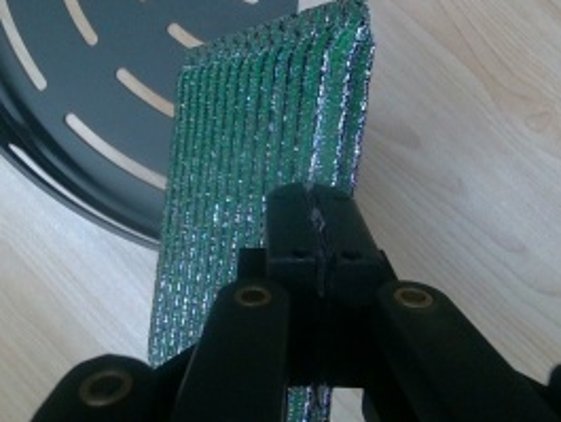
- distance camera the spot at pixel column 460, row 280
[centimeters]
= 26.5
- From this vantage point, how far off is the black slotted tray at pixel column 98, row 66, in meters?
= 0.265
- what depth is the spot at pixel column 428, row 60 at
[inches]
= 10.5
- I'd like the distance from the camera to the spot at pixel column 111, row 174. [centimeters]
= 26.4
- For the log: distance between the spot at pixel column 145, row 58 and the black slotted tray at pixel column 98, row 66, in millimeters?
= 28
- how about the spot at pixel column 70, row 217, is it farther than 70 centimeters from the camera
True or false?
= false
